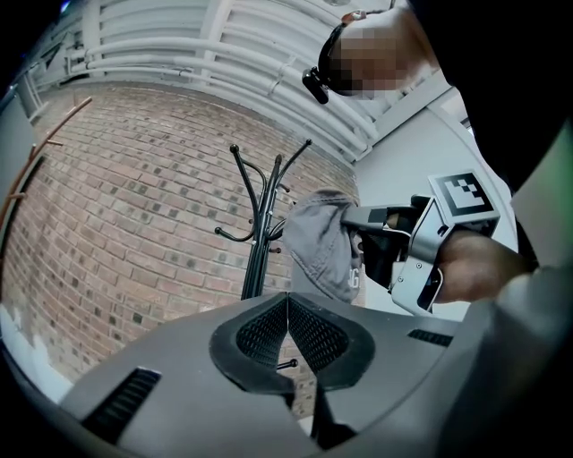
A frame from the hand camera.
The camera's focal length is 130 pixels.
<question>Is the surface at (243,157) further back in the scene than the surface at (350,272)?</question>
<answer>Yes</answer>
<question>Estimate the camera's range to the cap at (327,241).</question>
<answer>17.6 cm</answer>
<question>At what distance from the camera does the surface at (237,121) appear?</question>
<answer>82.3 cm</answer>
